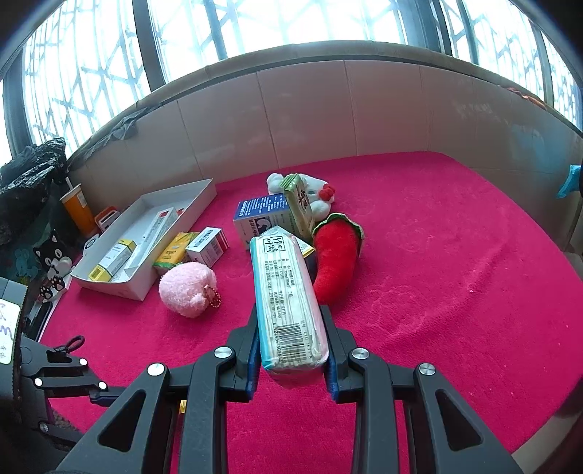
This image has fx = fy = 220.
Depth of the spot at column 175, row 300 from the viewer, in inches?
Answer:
Around 8.3 in.
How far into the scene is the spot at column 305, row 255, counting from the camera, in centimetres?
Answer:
About 21.8 cm from the camera.
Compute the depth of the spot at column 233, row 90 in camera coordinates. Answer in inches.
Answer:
Around 15.6 in.
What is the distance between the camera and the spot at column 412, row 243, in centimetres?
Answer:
Roughly 24.5 cm from the viewpoint.
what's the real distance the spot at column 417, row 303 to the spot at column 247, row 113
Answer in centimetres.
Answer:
They're about 48.9 cm apart.
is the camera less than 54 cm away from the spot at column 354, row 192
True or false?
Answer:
True
